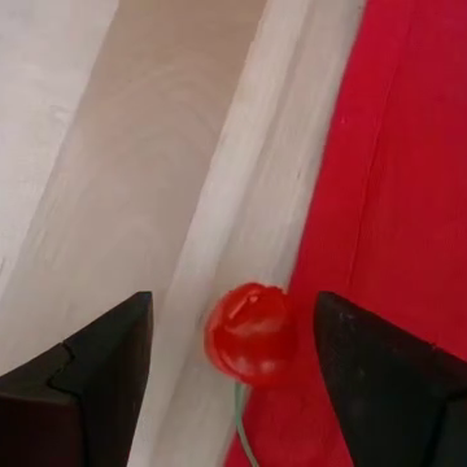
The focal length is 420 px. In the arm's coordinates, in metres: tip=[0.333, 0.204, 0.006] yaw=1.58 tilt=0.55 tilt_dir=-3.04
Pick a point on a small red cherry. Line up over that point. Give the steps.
Small red cherry: at (249, 332)
Where the gripper would land: (237, 311)
Offset right in the image ≈ 0.003 m
Offset up in the image ≈ -0.006 m
Image right, in the arm's axes = (cos(yaw), sin(yaw)) = (cos(1.58), sin(1.58)) = (-0.009, 1.000)
Image up, in the arm's axes = (-sin(yaw), cos(yaw)) = (-1.000, -0.009)
Move = offset right * image right + offset up * image up = 0.003 * (-0.009, 1.000) + (-0.006) * (-1.000, -0.009) = (0.006, 0.003) m
Goal = tip + move = (0.333, 0.204) + (0.006, 0.003) = (0.339, 0.207) m
Length of the move = sqrt(0.006^2 + 0.003^2) = 0.007 m
Already lined up (within 0.02 m)? 0.007 < 0.02, so yes
